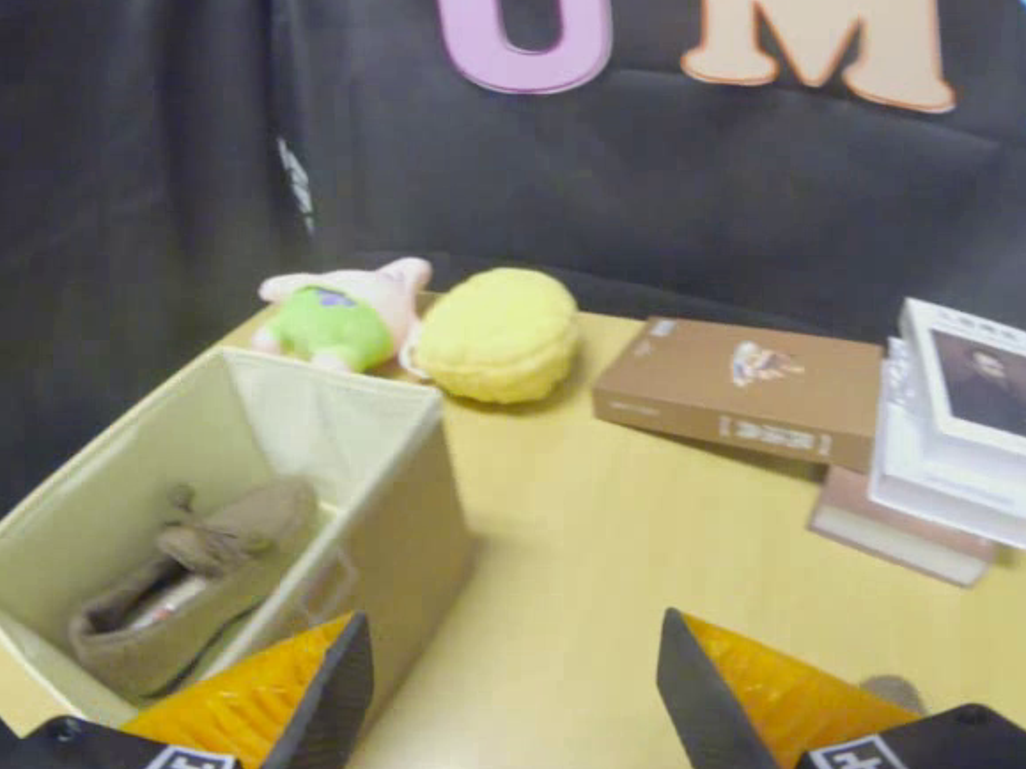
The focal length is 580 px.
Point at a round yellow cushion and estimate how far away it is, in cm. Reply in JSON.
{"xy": [495, 349], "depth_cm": 54.3}
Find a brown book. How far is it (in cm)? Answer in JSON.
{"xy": [730, 385], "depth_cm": 51.8}
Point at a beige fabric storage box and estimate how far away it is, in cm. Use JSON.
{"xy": [259, 415], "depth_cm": 42.2}
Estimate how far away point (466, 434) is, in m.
0.568
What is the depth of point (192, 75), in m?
0.653
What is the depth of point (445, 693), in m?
0.343
